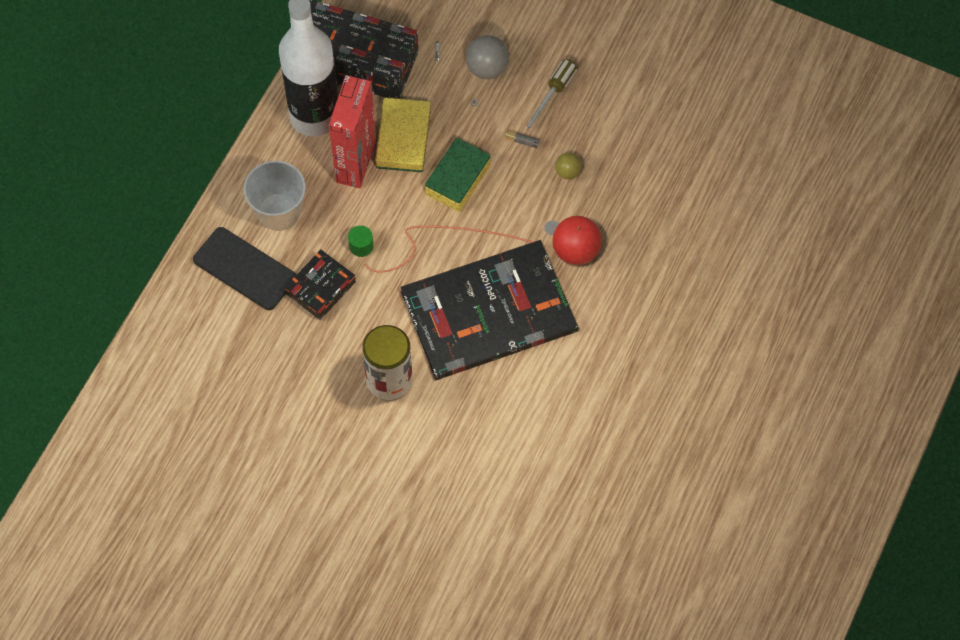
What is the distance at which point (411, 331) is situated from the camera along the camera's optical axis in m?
2.870

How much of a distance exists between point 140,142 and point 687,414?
1395mm

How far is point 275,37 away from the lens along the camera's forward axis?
3845mm

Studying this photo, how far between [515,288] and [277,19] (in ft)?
3.946

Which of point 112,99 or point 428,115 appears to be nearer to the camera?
point 428,115

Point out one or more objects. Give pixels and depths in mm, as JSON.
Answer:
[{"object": "phone", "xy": [244, 268], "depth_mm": 2900}, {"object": "box", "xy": [353, 131], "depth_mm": 2806}]

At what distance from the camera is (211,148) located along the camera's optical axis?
147.48 inches

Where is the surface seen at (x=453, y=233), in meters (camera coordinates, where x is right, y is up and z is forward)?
(-0.039, 0.127, 2.935)

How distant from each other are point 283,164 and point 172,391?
1.200ft

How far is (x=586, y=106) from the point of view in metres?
3.023

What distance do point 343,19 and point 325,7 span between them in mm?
35

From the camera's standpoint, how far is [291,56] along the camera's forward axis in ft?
9.242

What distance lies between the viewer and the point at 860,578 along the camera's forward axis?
8.941 ft

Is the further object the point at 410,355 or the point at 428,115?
the point at 428,115

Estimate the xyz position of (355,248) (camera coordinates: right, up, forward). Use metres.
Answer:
(-0.180, 0.104, 2.895)

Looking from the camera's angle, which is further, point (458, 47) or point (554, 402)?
point (458, 47)

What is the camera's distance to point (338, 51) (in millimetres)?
2984

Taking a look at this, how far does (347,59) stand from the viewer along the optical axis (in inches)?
117.25
